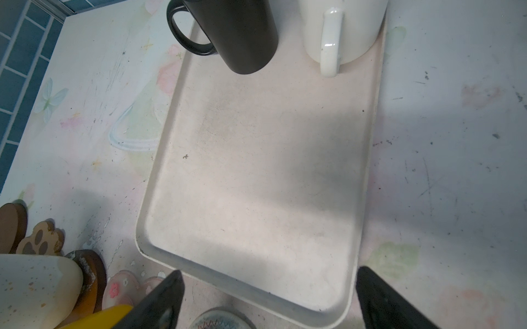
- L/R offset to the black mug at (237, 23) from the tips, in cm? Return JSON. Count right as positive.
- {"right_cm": -2.9}
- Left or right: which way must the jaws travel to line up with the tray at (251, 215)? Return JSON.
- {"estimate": "left"}
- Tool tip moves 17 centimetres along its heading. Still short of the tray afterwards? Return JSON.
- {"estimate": false}
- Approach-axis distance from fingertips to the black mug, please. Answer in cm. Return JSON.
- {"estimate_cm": 16.8}
